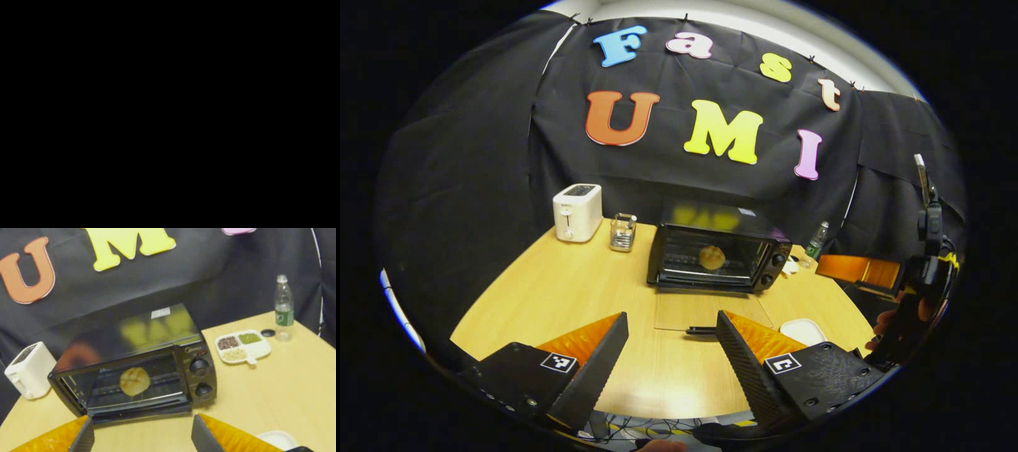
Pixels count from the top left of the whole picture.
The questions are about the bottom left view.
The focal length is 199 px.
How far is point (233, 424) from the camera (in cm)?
34.6
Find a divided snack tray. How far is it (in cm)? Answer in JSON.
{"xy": [242, 347], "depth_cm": 53.4}
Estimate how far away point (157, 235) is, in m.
0.708
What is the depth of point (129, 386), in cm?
49.8
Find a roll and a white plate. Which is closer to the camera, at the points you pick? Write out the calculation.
Roll: pixel (135, 381), depth ≈ 50.2 cm
White plate: pixel (277, 438), depth ≈ 26.9 cm
Comparison: 26.9 < 50.2
Closer to the camera: white plate
